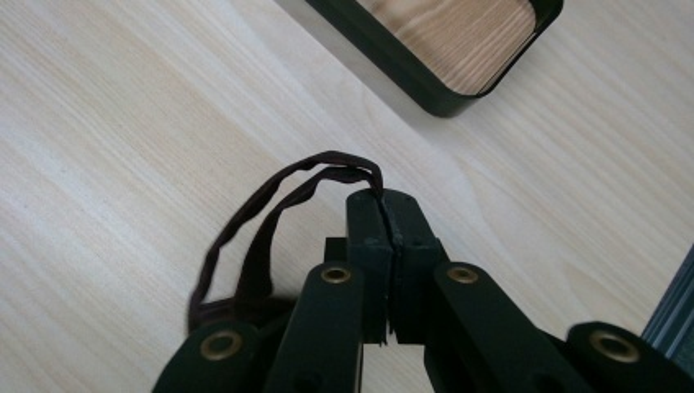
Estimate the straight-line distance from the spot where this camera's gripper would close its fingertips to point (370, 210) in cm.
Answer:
1.7

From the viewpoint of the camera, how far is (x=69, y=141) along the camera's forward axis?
17.4 centimetres

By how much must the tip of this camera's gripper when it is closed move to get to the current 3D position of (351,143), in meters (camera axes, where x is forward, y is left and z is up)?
(0.082, 0.006, 0.035)

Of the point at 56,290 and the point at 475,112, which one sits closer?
the point at 56,290

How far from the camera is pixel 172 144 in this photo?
181 millimetres

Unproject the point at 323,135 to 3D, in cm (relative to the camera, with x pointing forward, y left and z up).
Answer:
(19.3, 1.2, 3.3)

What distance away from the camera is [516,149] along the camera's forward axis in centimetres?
20.8

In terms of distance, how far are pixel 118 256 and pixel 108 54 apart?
0.344 feet

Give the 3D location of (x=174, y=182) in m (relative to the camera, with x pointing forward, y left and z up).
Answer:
(0.178, 0.086, 0.007)

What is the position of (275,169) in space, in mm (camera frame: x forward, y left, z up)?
(186, 37, 14)

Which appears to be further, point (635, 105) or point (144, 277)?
point (635, 105)

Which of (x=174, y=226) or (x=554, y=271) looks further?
(x=554, y=271)

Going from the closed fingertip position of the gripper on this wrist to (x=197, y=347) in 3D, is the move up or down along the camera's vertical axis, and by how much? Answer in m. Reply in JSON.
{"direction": "down", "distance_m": 0.018}

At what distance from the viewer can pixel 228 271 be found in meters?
0.175

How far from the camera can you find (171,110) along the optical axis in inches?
7.23

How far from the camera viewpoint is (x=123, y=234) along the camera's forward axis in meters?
0.170

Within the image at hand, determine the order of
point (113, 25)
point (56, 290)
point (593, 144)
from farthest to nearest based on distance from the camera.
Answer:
point (593, 144)
point (113, 25)
point (56, 290)

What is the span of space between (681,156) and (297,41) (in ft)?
0.817

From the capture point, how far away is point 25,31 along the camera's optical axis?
18.1cm

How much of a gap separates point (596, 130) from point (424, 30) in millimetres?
123

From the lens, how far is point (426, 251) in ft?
0.256

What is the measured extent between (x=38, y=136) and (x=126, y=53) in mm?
59

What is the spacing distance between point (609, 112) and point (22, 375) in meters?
0.340

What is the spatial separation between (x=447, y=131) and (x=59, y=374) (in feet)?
0.732

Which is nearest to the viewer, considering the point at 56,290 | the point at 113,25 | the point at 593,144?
the point at 56,290

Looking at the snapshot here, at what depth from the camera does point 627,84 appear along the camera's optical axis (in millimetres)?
227

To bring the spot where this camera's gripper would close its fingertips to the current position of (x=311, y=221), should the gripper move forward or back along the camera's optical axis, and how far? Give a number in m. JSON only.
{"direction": "forward", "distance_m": 0.072}
